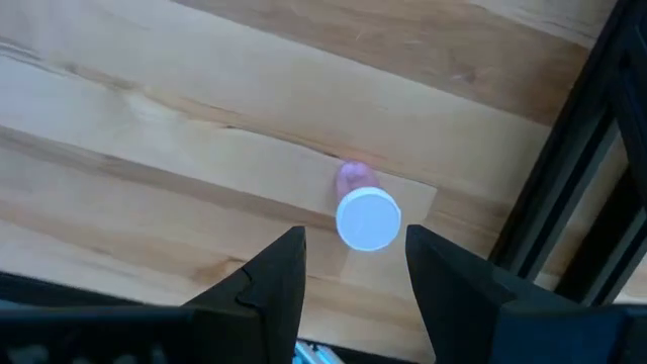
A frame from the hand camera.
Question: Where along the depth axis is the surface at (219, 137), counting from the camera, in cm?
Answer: 18 cm.

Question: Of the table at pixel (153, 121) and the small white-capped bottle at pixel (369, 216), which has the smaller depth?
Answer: The small white-capped bottle.

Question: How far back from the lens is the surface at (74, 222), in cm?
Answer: 19 cm.

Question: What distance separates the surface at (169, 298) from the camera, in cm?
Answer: 21 cm.

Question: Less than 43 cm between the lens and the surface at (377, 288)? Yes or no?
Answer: Yes.

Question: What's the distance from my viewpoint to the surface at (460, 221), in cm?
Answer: 21 cm.

